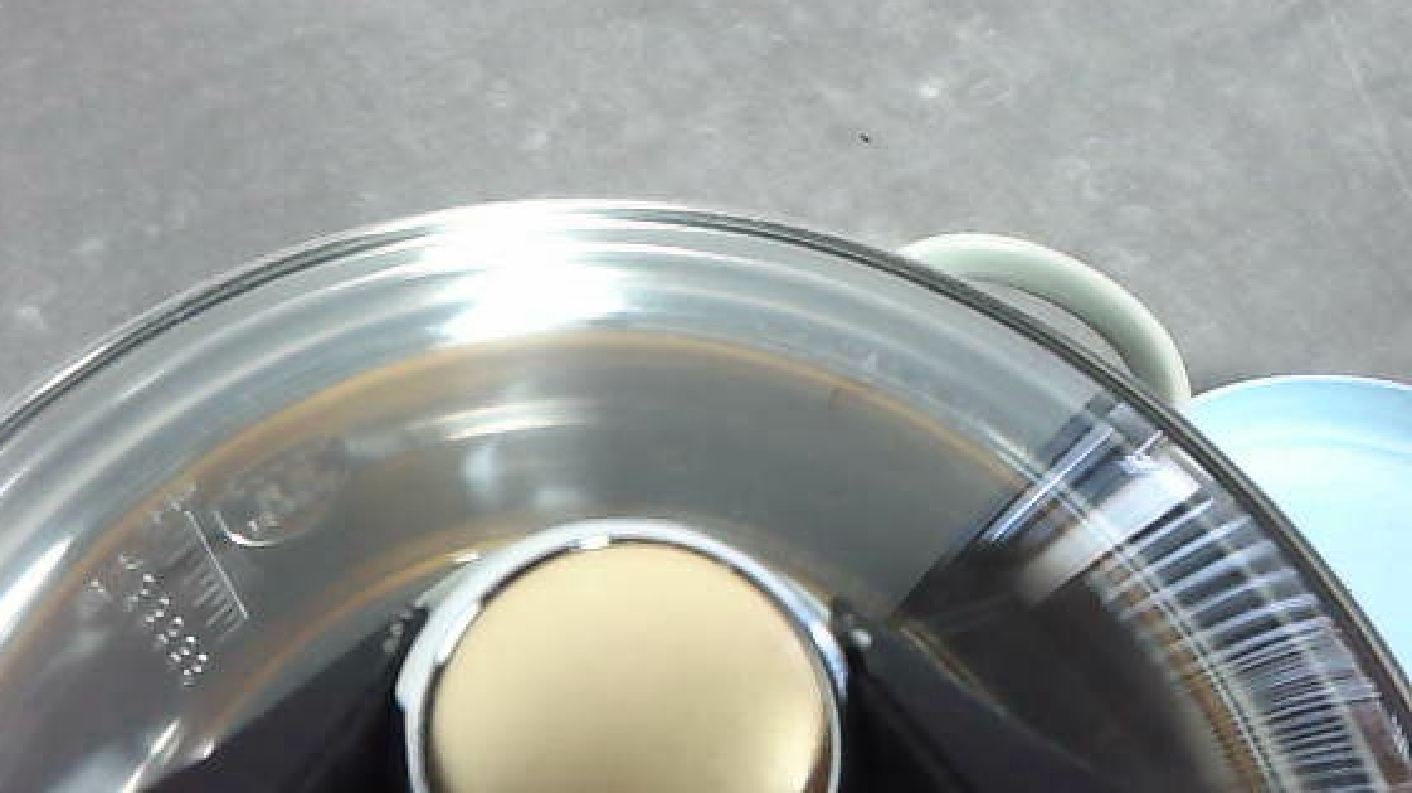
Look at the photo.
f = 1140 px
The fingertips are 182 mm off the table.
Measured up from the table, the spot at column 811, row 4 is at 0 mm.
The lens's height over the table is 301 mm.
